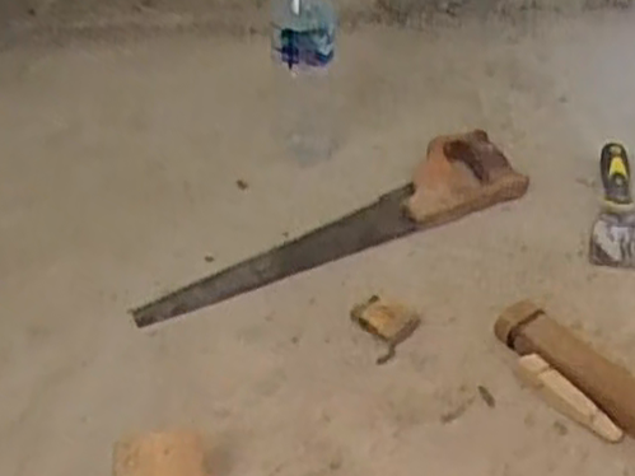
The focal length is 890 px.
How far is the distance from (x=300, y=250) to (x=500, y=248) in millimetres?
196

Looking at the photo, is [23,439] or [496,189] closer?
[23,439]

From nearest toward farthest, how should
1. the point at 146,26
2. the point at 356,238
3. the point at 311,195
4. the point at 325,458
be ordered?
the point at 325,458 → the point at 356,238 → the point at 311,195 → the point at 146,26

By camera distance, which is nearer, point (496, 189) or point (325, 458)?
point (325, 458)

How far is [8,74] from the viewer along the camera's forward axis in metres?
0.96

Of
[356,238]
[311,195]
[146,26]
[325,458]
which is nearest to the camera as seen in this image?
[325,458]

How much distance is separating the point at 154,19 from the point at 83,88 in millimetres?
205

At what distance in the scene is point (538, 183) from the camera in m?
0.95

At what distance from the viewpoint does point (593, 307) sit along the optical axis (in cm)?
79.2

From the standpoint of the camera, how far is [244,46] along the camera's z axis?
47.57 inches

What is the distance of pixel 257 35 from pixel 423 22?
0.23m

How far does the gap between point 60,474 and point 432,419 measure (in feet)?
0.91

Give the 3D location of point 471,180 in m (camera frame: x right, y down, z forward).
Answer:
(0.160, -0.060, 0.921)

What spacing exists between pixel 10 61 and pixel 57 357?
1.315 feet

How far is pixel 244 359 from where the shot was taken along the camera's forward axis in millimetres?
719

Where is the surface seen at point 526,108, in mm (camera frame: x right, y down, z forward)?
(259, -160, 1102)

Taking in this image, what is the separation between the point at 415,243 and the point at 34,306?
0.36m

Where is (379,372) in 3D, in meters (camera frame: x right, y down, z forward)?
(0.051, 0.110, 0.730)

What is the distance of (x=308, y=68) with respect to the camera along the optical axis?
0.91 m

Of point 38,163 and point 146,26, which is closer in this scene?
point 38,163

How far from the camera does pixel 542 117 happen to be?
1073 millimetres

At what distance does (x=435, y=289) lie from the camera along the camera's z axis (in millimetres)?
815

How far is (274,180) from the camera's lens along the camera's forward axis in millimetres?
946
